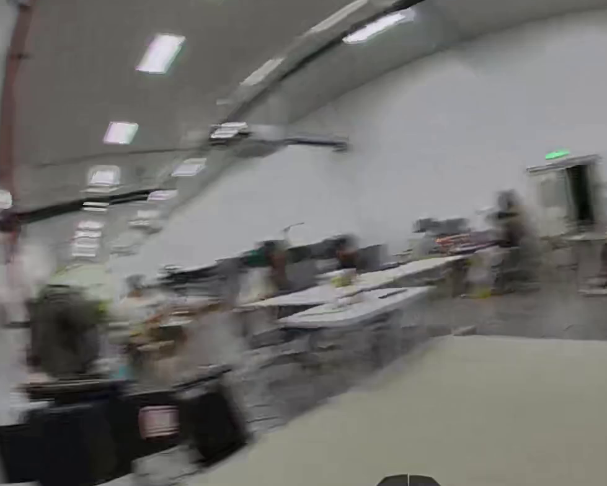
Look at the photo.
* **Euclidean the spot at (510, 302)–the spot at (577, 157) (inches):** 155.9
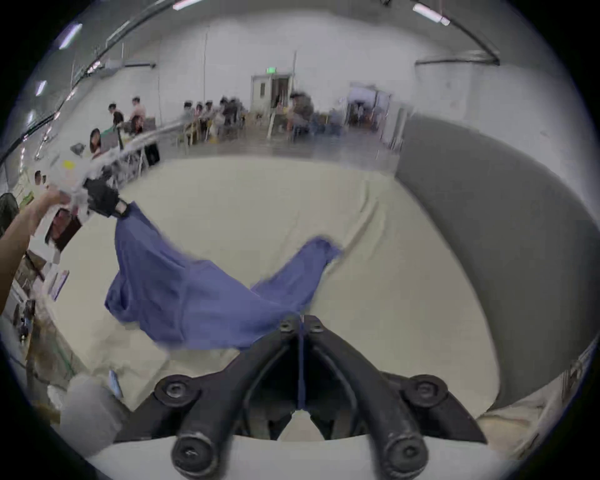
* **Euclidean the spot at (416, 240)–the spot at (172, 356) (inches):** 38.7
